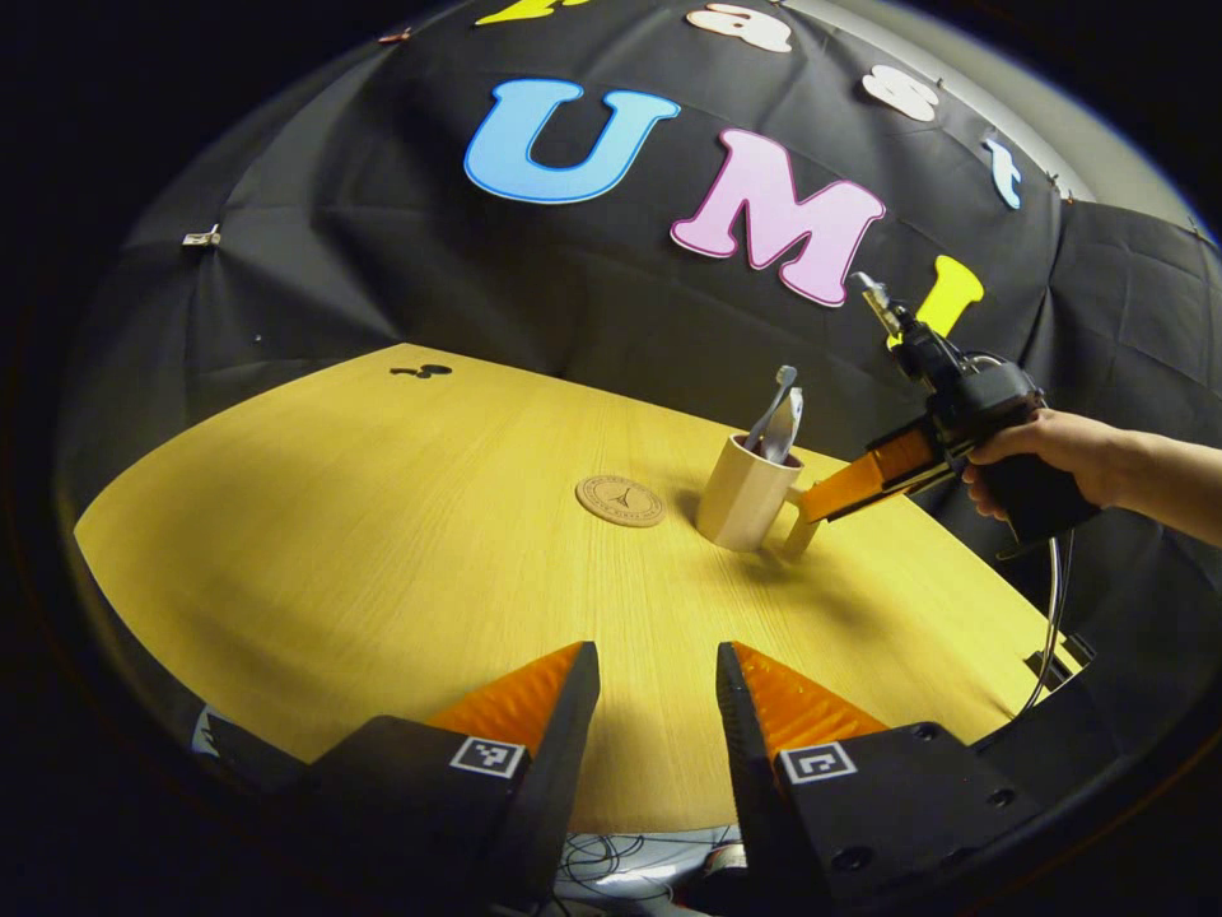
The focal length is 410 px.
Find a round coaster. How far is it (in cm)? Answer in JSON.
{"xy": [614, 498], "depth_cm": 39.3}
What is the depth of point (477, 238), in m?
0.525
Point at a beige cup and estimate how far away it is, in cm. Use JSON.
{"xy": [750, 488], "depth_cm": 36.2}
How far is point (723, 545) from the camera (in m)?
0.376
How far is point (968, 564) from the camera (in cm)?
55.9
